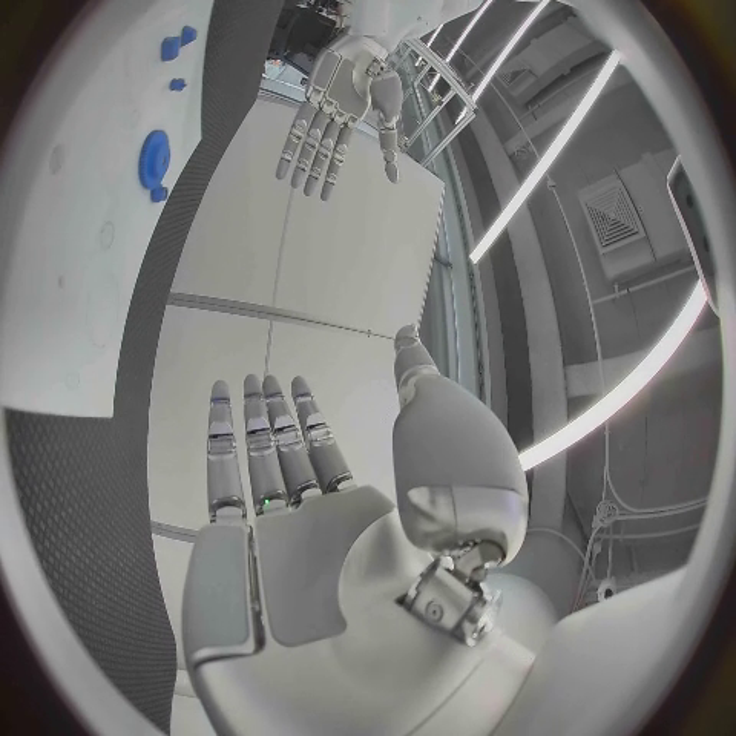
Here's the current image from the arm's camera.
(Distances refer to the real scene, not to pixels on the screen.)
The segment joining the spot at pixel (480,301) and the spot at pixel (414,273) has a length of 102cm.
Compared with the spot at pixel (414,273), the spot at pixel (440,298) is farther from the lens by 88cm.
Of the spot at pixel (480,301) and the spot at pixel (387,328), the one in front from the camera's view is the spot at pixel (387,328).
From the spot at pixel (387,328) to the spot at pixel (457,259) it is 140cm.
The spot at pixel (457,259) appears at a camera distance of 194cm.
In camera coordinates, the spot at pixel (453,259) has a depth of 200cm.
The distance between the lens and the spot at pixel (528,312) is 149cm.
